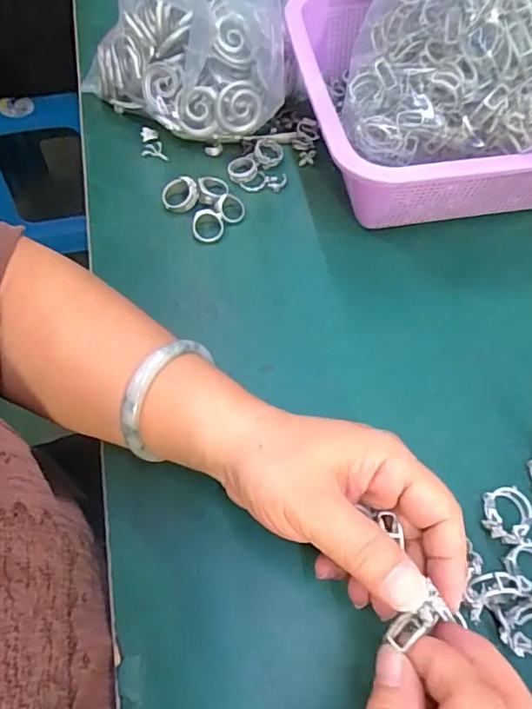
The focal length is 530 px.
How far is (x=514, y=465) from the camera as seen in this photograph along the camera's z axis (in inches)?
12.43

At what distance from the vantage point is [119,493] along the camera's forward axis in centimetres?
29.9

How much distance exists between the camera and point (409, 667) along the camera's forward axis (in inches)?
7.80

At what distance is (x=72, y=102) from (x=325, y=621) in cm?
90.3

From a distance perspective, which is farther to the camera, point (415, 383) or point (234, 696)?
point (415, 383)

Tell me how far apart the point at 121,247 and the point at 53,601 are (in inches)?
9.93

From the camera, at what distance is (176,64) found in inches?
16.58

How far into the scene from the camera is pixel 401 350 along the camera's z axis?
0.357m

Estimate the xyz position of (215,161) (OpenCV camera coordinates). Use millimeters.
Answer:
(-42, -160, 435)

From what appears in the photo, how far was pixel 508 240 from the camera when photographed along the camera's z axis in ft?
1.302

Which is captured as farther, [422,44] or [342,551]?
[422,44]

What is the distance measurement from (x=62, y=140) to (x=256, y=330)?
47.84 inches

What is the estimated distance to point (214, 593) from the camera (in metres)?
0.278

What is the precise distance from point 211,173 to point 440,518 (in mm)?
319

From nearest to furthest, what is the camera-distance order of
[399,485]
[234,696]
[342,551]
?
[342,551] → [399,485] → [234,696]

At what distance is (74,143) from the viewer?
52.22 inches

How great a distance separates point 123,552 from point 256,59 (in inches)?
14.21

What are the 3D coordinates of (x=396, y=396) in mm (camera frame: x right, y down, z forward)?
(85, 27, 342)

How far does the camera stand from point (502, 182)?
13.48 inches

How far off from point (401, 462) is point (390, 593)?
0.055m

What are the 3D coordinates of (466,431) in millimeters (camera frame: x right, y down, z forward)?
(125, 48, 327)

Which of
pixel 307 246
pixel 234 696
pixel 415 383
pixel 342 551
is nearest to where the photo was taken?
pixel 342 551

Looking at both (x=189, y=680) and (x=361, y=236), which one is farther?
(x=361, y=236)
